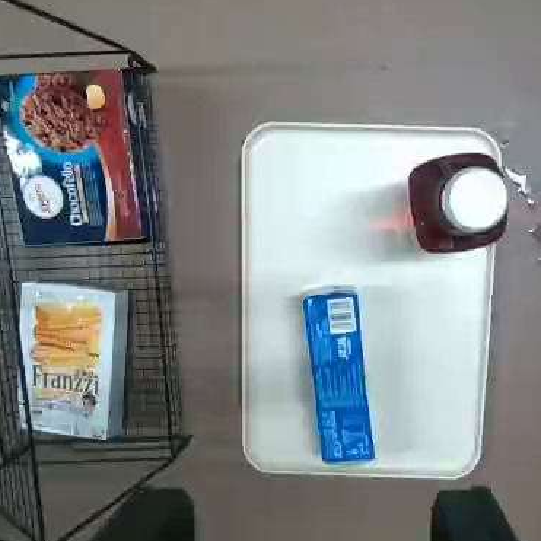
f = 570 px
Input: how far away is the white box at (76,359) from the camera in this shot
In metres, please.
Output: The white box at (76,359) sits about 0.574 m away.
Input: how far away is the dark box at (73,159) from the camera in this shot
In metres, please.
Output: The dark box at (73,159) sits about 0.529 m away.
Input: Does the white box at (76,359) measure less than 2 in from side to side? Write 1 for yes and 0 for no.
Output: 0
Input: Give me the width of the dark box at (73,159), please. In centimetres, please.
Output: Roughly 11.9 cm.
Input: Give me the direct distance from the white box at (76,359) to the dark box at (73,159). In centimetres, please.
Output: 19.8 cm
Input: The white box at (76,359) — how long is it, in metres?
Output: It's 0.158 m long.
